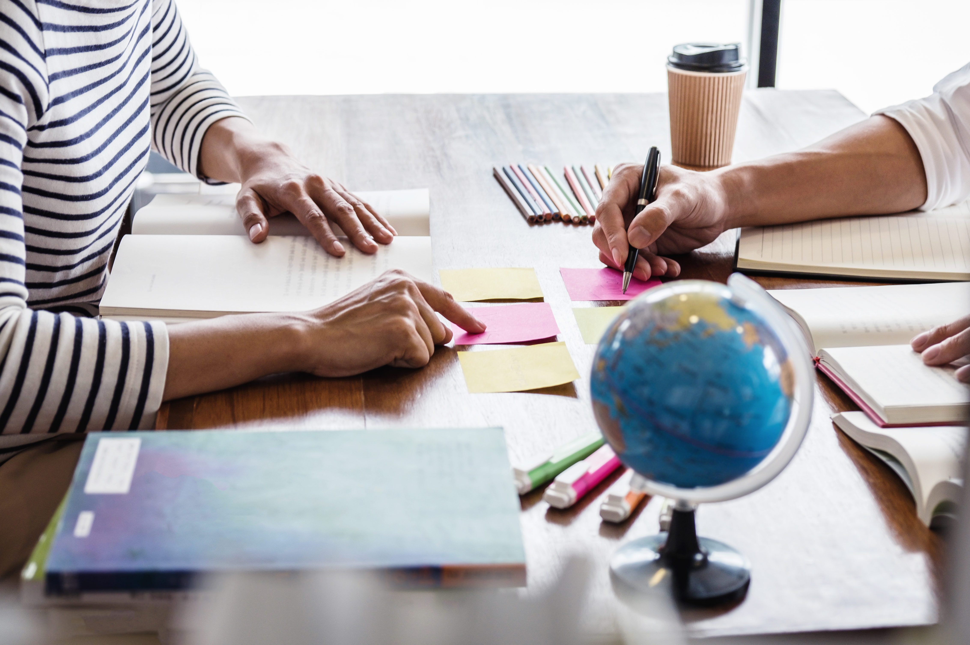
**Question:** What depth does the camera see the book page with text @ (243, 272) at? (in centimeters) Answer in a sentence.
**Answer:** The range from the camera to the book page with text @ (243, 272) is 116.1cm.

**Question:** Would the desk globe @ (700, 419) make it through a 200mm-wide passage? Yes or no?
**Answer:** yes

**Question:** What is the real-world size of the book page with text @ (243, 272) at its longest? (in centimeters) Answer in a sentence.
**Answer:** In the real world, the longest dimension of the book page with text @ (243, 272) is about 26.8cm.

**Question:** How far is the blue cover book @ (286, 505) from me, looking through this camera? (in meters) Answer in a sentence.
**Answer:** In camera coordinates, the blue cover book @ (286, 505) has a depth of 0.815m.

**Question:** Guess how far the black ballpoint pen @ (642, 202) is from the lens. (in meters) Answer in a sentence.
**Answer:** From the viewpoint of this photo, the black ballpoint pen @ (642, 202) is 1.232m away.

